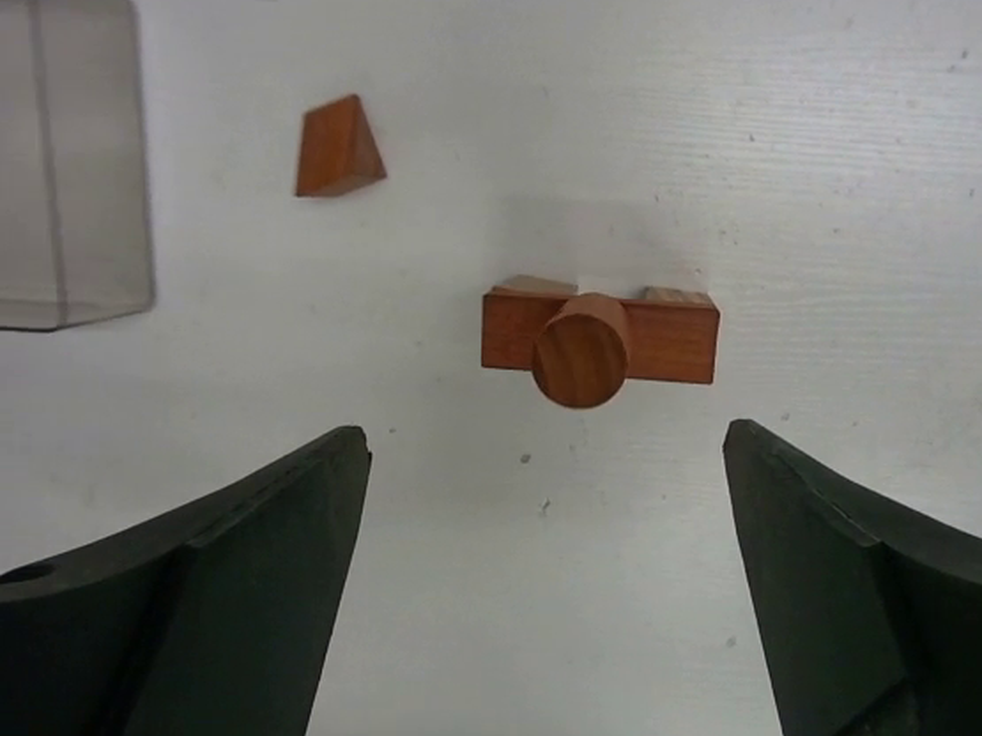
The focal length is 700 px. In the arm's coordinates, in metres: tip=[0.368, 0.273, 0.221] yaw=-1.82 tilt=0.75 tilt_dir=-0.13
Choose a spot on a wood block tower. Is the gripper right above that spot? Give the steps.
Wood block tower: at (598, 337)
Going straight down, the gripper lands at: (576, 384)
Gap right in the picture ≈ 0.006 m
Gap up in the picture ≈ 0.015 m
Picture right, in the arm's axes = (cos(yaw), sin(yaw)) = (cos(-1.82), sin(-1.82)) = (-0.247, -0.969)
Picture up, in the arm's axes = (-sin(yaw), cos(yaw)) = (0.969, -0.247)
Move = gap right × picture right + gap up × picture up = 0.006 × (-0.247, -0.969) + 0.015 × (0.969, -0.247) = (0.013, -0.010) m
Target = tip + move = (0.368, 0.273) + (0.013, -0.010) = (0.381, 0.263) m
Length of the move = √(0.013² + (-0.010)²) = 0.016 m
Lined up (within 0.02 m)? 0.016 < 0.02, so yes
